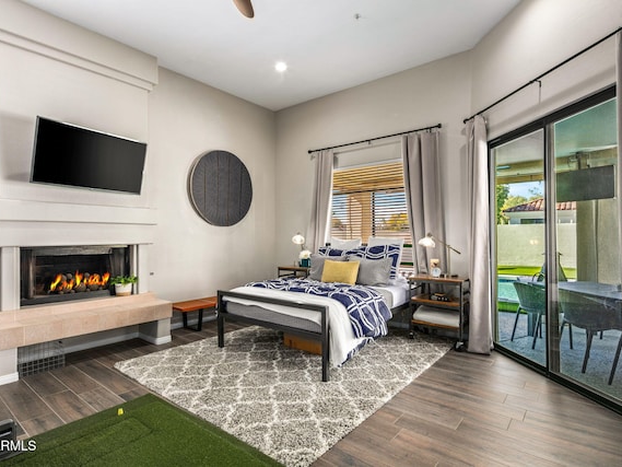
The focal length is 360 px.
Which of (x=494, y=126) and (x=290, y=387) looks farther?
(x=494, y=126)

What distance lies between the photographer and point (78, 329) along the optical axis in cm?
338

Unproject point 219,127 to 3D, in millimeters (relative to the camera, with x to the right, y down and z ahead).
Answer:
(-1407, -1621, 5418)

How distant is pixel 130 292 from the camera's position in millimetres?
4168

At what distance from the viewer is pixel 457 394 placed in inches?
110

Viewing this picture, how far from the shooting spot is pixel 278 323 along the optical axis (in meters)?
3.45

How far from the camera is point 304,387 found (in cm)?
289

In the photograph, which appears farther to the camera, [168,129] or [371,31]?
[168,129]

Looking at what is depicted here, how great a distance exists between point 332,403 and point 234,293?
1.61 metres

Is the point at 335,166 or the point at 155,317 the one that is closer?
the point at 155,317

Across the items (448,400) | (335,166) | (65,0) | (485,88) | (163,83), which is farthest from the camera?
(335,166)

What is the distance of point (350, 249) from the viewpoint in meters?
4.82

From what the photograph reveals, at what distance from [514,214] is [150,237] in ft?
13.3

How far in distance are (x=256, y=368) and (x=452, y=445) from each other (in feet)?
5.86

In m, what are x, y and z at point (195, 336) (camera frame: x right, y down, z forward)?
(-1.43, 1.27, 4.37)

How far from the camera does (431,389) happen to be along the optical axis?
2.87m

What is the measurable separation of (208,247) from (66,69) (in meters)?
2.69

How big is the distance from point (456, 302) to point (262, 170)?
3.76 m

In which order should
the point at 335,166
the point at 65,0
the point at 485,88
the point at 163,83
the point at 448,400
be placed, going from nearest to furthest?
the point at 448,400
the point at 65,0
the point at 485,88
the point at 163,83
the point at 335,166

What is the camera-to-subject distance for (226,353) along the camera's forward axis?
369 centimetres

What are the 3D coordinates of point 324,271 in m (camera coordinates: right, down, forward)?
(0.16, 0.48, 4.49)

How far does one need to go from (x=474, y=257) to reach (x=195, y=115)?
413 cm

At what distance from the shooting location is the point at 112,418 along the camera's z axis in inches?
92.9
